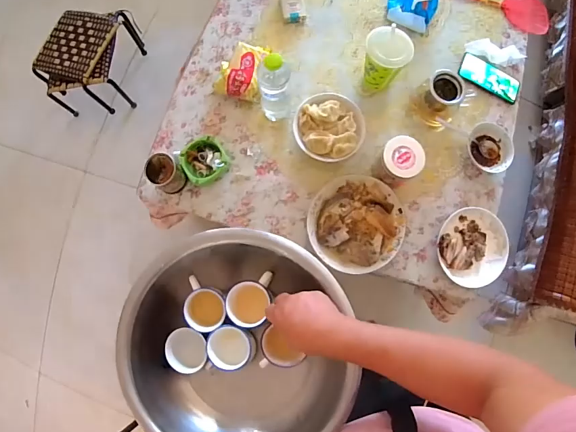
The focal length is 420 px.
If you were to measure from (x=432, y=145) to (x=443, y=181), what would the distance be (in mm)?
87

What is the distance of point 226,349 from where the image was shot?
2.127 ft

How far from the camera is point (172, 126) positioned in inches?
35.96

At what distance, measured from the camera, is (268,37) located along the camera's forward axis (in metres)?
0.94

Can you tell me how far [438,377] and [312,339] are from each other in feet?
0.55

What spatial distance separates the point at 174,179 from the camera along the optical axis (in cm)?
83.2

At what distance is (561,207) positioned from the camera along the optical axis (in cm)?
102.6

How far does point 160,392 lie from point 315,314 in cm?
30.0

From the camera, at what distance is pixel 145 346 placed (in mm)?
596

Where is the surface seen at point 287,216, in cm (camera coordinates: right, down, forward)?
(-0.2, 0.1, 88.9)

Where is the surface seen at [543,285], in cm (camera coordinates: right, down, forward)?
(71.9, 18.8, 100.7)

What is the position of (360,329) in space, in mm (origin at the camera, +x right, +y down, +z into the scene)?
(81, 128, 453)

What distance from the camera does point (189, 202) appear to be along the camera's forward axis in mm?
903

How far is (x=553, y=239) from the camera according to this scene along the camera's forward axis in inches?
40.46

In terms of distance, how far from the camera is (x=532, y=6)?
93.9 centimetres
